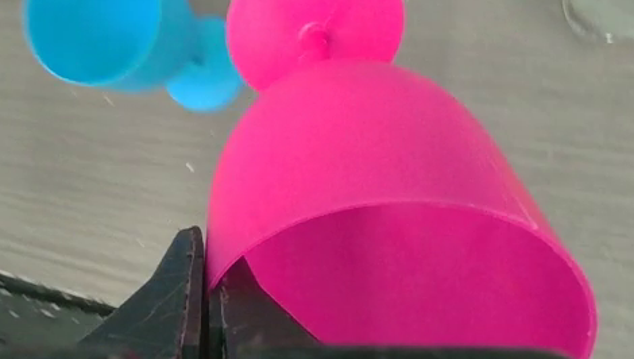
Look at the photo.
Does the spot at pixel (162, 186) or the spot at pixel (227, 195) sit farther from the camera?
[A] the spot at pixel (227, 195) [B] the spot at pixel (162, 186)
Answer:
[B]
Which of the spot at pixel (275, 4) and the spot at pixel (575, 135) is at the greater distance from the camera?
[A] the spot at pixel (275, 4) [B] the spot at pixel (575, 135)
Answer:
[B]
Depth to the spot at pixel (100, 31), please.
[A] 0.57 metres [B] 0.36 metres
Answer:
[B]
